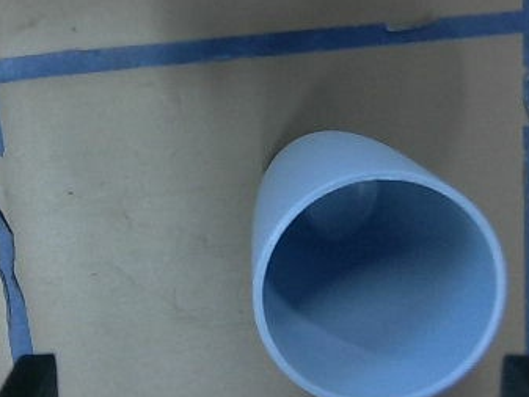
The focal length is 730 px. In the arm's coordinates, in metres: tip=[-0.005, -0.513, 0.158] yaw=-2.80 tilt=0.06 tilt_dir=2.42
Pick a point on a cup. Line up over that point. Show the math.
Cup: at (379, 272)
Going straight down, the gripper lands at: (253, 263)
Gap right in the picture ~ 0.057 m
Gap up in the picture ~ -0.032 m
Picture right, in the arm's axes = (cos(yaw), sin(yaw)) = (cos(-2.80), sin(-2.80)) = (-0.942, -0.335)
Picture up, in the arm's axes = (-sin(yaw), cos(yaw)) = (0.335, -0.942)
Move = gap right * picture right + gap up * picture up = 0.057 * (-0.942, -0.335) + (-0.032) * (0.335, -0.942) = (-0.064, 0.011) m
New position = tip + move = (-0.005, -0.513) + (-0.064, 0.011) = (-0.069, -0.502) m
Length of the move = sqrt((-0.064)**2 + 0.011**2) = 0.065 m
Lined up to begin with (within 0.02 m)? 0.065 >= 0.02, so no
